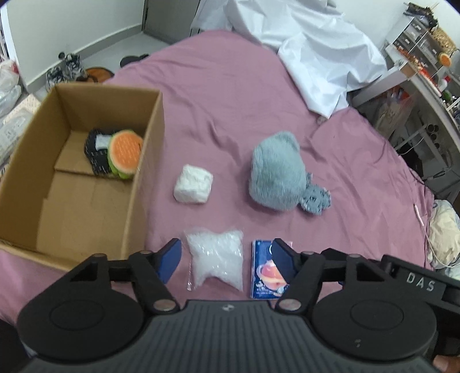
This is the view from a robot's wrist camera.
How far does the grey furry plush at <277, 170> extend at its longest?
Options: 10.1 centimeters | 25.9 centimeters | 41.5 centimeters | 16.1 centimeters
10.1 centimeters
Depth to the blue tissue pack at <268, 270>, please.
Options: 5.7 centimeters | 11.4 centimeters | 22.8 centimeters | 45.4 centimeters
22.8 centimeters
Check whether the width of the white wad at <193, 184> is under 5.6 centimeters.
Options: No | Yes
Yes
From where the camera stands, is the white sheet at <310, 48> or the cardboard box at <149, 137> closer?
Options: the white sheet | the cardboard box
the cardboard box
